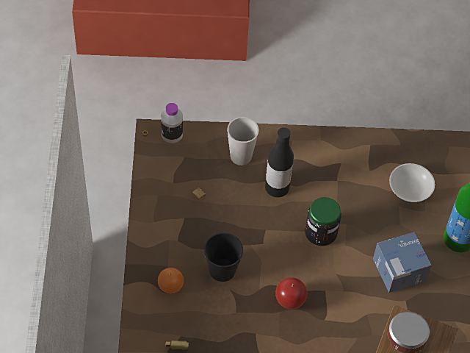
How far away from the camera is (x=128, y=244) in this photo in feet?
9.486

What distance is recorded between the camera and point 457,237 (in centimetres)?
286.2

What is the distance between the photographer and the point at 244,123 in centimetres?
297.9

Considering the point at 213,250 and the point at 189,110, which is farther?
the point at 189,110

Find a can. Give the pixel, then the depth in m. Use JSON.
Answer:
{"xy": [408, 332], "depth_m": 2.564}

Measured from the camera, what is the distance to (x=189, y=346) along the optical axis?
2.754m

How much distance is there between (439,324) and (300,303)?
1.089 ft

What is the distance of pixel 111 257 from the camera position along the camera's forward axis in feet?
11.938

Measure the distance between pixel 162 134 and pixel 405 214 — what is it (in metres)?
0.630

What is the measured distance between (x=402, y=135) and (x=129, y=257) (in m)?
0.765

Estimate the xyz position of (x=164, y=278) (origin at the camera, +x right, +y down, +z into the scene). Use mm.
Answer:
(-162, 232, 2788)

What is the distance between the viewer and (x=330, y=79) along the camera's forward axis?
403.3 cm

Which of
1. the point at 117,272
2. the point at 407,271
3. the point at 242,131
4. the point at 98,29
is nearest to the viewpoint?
the point at 407,271

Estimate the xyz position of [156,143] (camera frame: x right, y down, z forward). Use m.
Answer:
(-0.195, -0.084, 3.053)

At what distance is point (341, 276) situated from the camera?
112.86 inches

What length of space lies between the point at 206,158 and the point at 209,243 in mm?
301

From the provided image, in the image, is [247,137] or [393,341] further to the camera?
[247,137]

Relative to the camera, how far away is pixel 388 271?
2811mm

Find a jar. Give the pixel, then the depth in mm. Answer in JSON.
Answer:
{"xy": [323, 221], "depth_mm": 2822}
